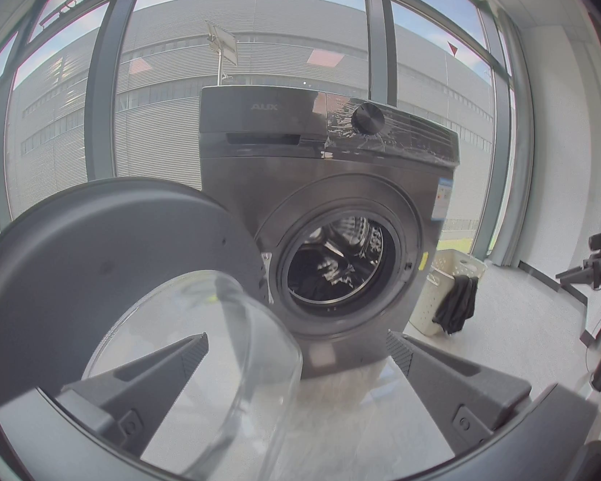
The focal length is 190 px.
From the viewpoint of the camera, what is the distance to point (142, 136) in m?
0.697

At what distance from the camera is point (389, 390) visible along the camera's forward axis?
1.758 ft

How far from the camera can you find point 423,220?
42.1 centimetres

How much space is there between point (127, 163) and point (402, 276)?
131.7 centimetres

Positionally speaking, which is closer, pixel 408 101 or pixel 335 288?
pixel 335 288

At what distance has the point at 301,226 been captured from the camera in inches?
14.40

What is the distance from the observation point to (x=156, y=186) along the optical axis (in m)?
0.119

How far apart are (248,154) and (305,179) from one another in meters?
0.107

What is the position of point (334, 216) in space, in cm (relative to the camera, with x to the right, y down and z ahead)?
(6.7, -4.7, 36.7)

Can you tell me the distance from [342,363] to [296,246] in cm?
49.7

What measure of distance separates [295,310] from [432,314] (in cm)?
69.0

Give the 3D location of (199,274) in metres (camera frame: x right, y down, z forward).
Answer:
(-0.099, 0.033, 0.169)

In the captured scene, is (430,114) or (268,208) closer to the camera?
(268,208)

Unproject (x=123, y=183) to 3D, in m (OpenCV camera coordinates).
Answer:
(-0.120, -0.040, 0.094)

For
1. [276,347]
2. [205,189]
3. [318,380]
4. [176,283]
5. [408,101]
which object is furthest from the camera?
[408,101]

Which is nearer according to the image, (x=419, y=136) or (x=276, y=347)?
(x=276, y=347)

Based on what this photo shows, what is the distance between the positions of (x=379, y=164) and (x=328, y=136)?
0.121 m

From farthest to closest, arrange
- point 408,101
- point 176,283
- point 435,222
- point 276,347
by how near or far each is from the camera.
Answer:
1. point 408,101
2. point 435,222
3. point 276,347
4. point 176,283

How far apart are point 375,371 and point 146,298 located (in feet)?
2.651

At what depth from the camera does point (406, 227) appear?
42.5 cm

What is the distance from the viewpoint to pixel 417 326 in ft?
2.636

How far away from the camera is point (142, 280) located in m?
0.104

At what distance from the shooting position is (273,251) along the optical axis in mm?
373
